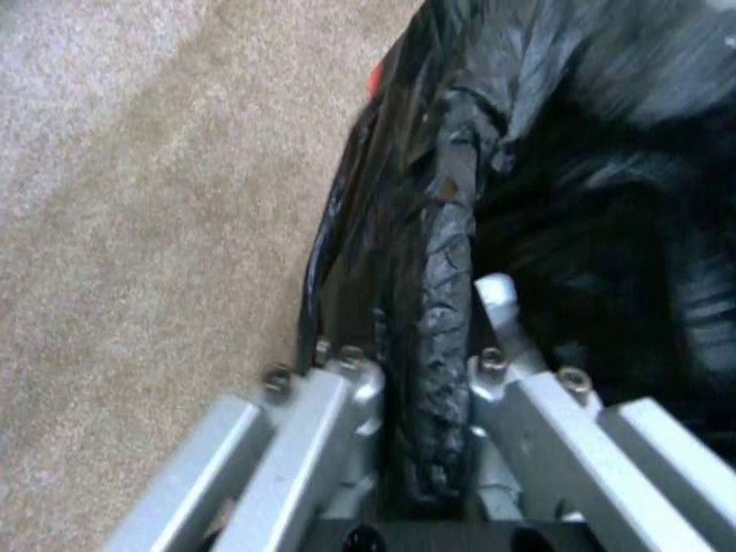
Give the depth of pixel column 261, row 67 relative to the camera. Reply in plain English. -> Somewhere near 43.0 centimetres.
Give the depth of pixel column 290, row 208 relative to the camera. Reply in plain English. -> Somewhere near 39.3 centimetres.
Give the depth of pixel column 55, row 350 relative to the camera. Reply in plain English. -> Somewhere near 28.1 centimetres.
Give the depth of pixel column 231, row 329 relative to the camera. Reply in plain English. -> Somewhere near 33.6 centimetres.
